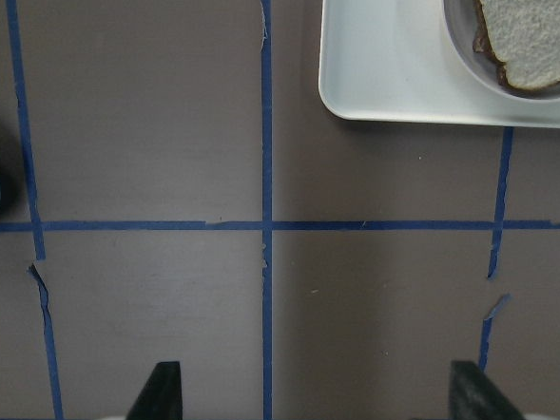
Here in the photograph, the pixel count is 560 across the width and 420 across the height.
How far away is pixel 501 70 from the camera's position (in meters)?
0.401

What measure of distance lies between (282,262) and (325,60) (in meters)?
0.208

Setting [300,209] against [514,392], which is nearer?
[300,209]

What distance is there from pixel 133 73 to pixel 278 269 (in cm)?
24.4

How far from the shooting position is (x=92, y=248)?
463 millimetres

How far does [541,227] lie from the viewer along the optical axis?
0.461 meters

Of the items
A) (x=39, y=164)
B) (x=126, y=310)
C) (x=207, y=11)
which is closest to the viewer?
(x=207, y=11)

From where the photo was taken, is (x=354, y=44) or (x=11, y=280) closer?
(x=354, y=44)

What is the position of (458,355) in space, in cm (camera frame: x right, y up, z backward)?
(19.8, -16.2, -48.8)

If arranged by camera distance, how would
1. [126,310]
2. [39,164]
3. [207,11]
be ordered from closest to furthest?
[207,11] < [39,164] < [126,310]

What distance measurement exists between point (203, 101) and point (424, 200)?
0.245 metres

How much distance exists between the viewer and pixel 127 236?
460 millimetres

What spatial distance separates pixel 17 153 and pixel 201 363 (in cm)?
29.3

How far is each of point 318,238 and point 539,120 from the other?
24.7 centimetres

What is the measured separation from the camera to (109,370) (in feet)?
1.612

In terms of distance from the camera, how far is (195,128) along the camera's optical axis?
1.440ft

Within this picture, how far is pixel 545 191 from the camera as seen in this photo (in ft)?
1.490

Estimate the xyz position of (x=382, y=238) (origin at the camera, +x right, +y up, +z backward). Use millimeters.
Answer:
(108, -30, -462)

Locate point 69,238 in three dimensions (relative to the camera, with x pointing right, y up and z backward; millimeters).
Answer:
(-220, -29, -460)

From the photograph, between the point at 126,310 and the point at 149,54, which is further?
the point at 126,310

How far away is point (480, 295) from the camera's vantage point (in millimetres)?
474

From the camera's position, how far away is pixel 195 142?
442 mm

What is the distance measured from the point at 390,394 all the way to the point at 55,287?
0.389 metres
